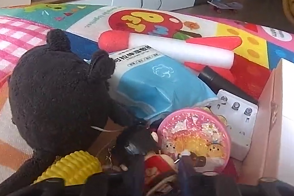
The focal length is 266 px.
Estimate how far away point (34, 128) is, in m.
0.153
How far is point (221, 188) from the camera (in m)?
0.083
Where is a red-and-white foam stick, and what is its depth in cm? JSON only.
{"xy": [170, 45], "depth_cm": 31.2}
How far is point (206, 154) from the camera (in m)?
0.176
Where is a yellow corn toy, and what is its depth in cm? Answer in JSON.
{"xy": [73, 170], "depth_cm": 14.3}
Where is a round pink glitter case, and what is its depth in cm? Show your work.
Position in the image: (193, 139)
Opposite edges: (162, 121), (230, 153)
Apparent size = √((230 - 162)² + (153 - 121)²) = 75 px
True size ≈ 5.3 cm
Distance from the camera = focal length · true size / apparent size = 266 · 5.3 / 75 = 18.8 cm
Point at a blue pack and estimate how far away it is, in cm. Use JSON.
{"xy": [160, 85], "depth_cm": 21.0}
